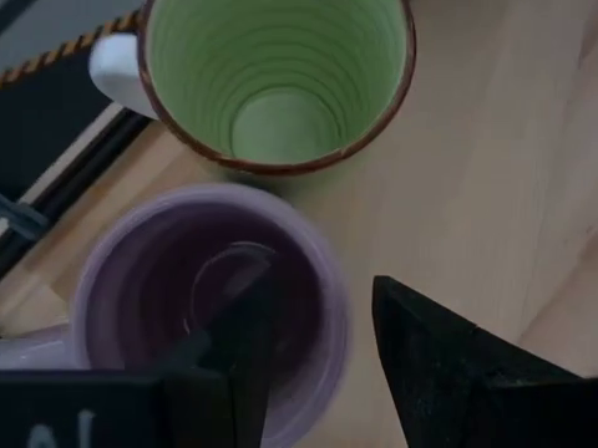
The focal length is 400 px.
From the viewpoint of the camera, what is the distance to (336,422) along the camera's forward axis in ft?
0.659

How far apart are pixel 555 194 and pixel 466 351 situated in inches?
14.75

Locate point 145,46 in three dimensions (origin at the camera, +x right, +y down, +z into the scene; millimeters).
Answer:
(-44, -51, 116)

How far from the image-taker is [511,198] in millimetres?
220

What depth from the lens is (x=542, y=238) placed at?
0.367 m

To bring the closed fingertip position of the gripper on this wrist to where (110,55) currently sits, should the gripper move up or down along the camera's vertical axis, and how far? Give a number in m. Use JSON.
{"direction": "up", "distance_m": 0.080}

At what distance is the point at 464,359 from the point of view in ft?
0.208

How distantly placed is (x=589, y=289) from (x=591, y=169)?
11.1 centimetres

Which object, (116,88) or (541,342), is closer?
(116,88)

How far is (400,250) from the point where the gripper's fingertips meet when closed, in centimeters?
11.3

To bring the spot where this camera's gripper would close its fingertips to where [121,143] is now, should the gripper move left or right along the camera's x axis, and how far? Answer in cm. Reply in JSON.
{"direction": "left", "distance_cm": 16.8}

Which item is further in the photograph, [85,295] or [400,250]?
[400,250]

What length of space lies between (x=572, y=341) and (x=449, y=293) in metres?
0.230

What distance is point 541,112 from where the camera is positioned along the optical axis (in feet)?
0.744

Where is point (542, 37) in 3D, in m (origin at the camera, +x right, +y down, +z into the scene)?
(0.140, -0.107, 0.233)

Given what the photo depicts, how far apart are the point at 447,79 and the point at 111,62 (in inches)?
6.84

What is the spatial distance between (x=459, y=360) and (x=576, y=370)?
0.379 meters

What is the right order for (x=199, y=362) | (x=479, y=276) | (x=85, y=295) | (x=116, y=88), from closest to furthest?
(x=199, y=362) → (x=85, y=295) → (x=116, y=88) → (x=479, y=276)

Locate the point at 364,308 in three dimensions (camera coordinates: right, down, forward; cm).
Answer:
(3.4, 4.4, 20.9)

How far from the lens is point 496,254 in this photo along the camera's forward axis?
215 mm

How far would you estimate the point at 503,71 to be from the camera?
229 mm

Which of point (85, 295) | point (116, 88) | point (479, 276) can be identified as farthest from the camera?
point (479, 276)

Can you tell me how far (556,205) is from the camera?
14.63 inches

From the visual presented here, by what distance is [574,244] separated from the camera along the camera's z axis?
1.206 ft

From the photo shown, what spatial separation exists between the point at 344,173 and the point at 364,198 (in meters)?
0.017

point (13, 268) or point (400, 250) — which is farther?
point (13, 268)

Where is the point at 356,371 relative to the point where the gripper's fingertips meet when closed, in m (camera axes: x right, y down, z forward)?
(0.020, 0.055, 0.095)
